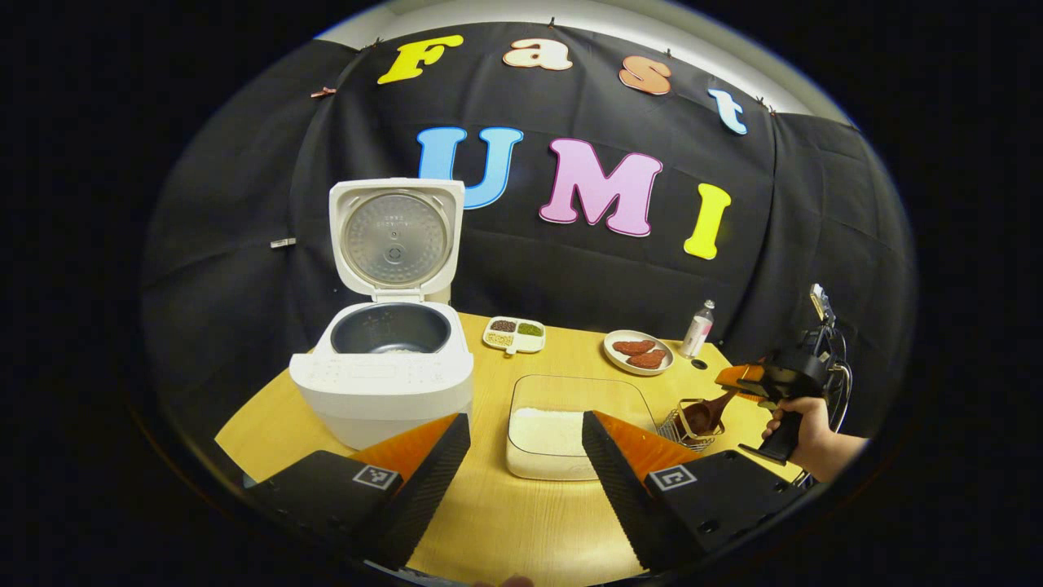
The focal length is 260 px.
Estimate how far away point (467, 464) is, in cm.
30.6
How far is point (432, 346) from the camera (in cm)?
46.4
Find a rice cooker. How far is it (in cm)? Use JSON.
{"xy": [383, 382], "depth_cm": 22.2}
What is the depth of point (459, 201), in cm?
39.7
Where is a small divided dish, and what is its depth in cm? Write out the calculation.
Pixel: (512, 335)
Endpoints: (482, 333), (545, 339)
Size in the image = sqrt((545 - 482)^2 + (339 - 333)^2) = 63 px
Actual size: about 16.4 cm
Distance = focal length * actual size / size in the image = 260 * 16.4 / 63 = 67.7 cm
